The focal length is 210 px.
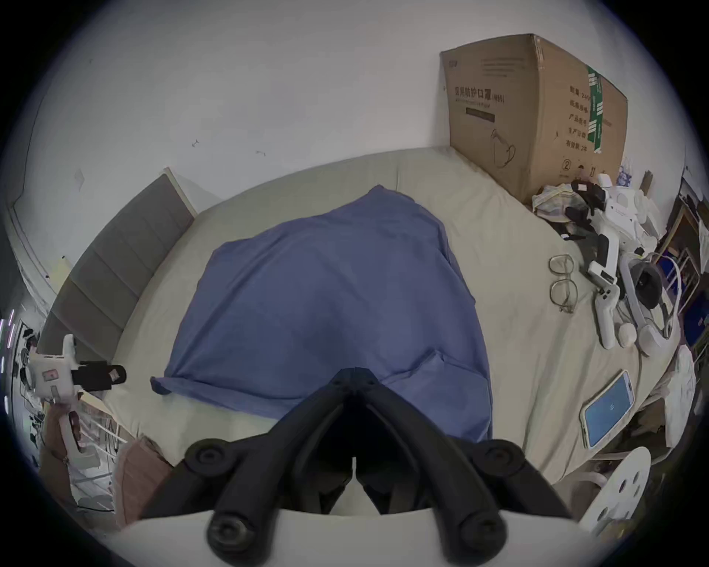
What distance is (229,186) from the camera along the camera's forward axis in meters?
0.96

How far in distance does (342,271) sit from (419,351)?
0.662 ft

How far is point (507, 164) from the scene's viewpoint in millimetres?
460

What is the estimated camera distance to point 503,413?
0.619 feet

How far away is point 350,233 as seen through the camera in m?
0.46

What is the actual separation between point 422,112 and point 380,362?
104.0 centimetres

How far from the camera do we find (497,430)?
0.18m

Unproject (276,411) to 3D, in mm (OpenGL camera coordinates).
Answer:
(-112, -182, -251)

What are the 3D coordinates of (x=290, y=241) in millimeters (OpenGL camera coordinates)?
(-157, 104, -492)

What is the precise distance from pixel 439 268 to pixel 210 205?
130.8 centimetres

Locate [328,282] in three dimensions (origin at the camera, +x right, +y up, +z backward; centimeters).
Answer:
(-4.8, 0.2, -38.4)

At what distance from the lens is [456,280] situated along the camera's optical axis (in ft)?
1.06

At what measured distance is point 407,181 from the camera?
607mm

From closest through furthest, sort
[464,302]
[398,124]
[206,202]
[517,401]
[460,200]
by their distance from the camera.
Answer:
[517,401]
[464,302]
[460,200]
[398,124]
[206,202]

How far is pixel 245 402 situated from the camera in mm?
264

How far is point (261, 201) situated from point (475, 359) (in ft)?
2.91

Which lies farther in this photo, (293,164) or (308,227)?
(293,164)

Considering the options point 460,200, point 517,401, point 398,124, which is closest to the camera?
point 517,401

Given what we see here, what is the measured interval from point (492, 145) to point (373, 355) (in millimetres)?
745

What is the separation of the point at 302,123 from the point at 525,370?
112.0 centimetres

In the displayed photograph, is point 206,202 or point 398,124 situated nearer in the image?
point 398,124

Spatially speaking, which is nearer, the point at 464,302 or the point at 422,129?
the point at 464,302

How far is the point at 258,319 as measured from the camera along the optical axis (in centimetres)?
36.7
